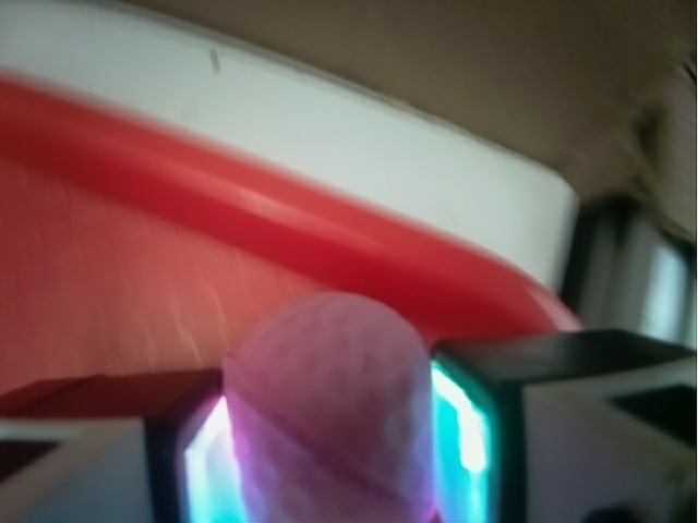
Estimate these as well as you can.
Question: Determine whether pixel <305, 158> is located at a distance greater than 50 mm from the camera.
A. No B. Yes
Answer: B

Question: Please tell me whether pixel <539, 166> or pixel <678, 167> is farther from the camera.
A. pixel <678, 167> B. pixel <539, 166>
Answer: B

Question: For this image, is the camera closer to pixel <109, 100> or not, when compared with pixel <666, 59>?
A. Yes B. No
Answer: B

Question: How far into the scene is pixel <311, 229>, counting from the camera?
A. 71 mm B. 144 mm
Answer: A

